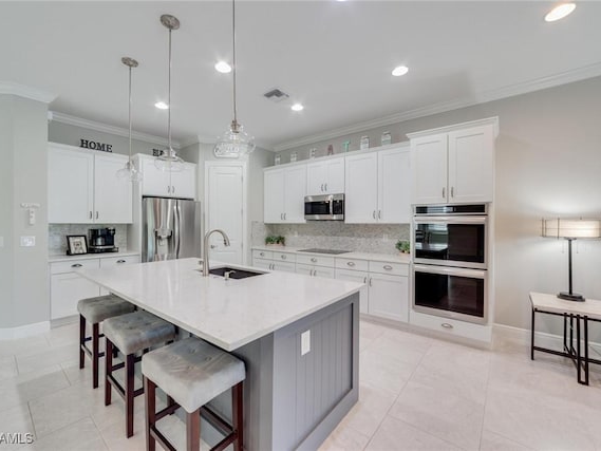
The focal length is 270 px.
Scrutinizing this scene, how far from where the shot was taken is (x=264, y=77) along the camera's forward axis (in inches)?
110

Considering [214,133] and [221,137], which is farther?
[214,133]

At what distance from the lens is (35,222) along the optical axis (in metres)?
3.17

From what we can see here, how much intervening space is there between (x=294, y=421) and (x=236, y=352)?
49 centimetres

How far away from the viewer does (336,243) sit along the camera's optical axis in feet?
15.0

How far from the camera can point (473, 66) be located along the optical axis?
2603 mm

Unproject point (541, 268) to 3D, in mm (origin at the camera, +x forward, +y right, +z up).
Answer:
(2894, 2564, -461)

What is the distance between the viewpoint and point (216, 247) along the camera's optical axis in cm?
472

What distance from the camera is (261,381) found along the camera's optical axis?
53.6 inches

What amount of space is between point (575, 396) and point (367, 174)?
9.68 feet

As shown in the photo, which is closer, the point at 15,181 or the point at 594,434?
the point at 594,434

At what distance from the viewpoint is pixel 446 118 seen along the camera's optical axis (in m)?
3.48

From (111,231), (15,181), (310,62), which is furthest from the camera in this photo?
(111,231)

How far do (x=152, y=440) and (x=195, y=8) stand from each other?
276 cm

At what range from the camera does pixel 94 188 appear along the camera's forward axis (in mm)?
3874

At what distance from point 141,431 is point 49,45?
314cm

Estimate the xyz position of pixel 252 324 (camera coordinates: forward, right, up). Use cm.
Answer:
(120, -21, -44)

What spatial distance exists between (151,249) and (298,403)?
3.50 meters

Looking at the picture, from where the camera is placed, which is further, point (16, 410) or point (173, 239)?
point (173, 239)

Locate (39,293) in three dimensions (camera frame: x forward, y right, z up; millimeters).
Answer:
(3220, -3153, -816)

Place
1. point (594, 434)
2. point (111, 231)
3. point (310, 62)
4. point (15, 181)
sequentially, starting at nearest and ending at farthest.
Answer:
point (594, 434), point (310, 62), point (15, 181), point (111, 231)

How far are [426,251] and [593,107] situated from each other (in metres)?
2.09

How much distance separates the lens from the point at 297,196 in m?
4.70
